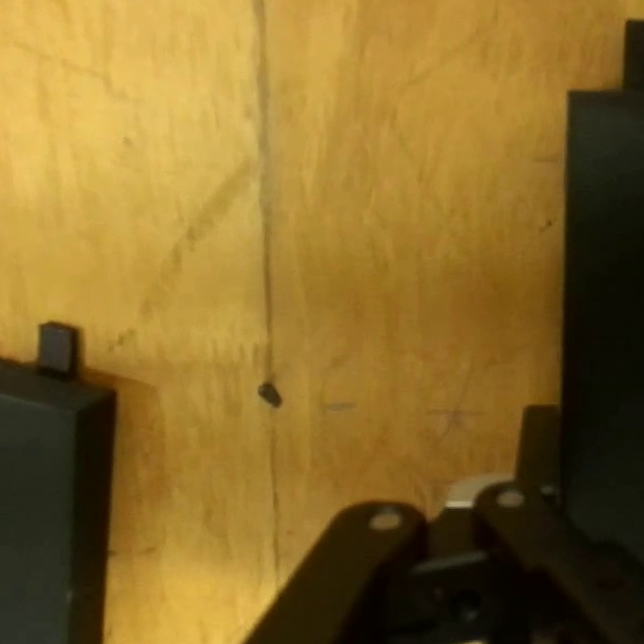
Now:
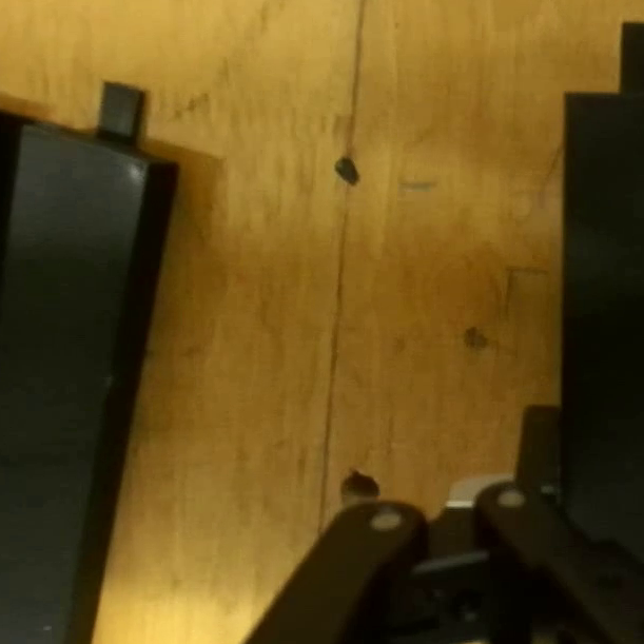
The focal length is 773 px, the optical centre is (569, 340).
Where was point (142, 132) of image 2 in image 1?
[80, 364]
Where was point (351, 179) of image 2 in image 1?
[274, 402]
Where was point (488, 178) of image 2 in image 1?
[404, 398]
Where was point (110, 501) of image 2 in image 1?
out of view
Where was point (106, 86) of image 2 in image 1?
[42, 327]
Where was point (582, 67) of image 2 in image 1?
[485, 294]
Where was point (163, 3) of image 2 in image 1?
[84, 249]
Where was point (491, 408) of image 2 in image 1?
hidden
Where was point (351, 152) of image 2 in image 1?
[272, 377]
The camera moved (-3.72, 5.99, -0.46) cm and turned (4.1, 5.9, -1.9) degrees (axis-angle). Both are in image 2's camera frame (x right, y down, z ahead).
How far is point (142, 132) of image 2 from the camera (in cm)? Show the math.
Same point in image 1: (80, 364)
Lens distortion: small
Corrected for the turn = (80, 364) rotated by (-4.1, -5.9, 1.9) degrees = (-44, 405)
Parallax in y = 405 − 132 = 273 px
Pixels from centre = 405 − 340 = 65 px
Depth = (focal length × move down − pixels from centre × move ahead) / parallax = (773 × 5.99 − 65 × (-0.46)) / 273 = (4630.27 − (-29.9)) / 273 = 4660.17 / 273 = 17.1 cm
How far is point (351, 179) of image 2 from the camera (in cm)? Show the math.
Same point in image 1: (274, 402)
Lens distortion: small
Corrected for the turn = (274, 402) rotated by (-4.1, -5.9, 1.9) degrees = (173, 451)
Parallax in y = 451 − 179 = 272 px
Pixels from centre = 451 − 340 = 111 px
Depth = (focal length × move down − pixels from centre × move ahead) / parallax = (773 × 5.99 − 111 × (-0.46)) / 272 = (4630.27 − (-51.06)) / 272 = 4681.33 / 272 = 17.2 cm
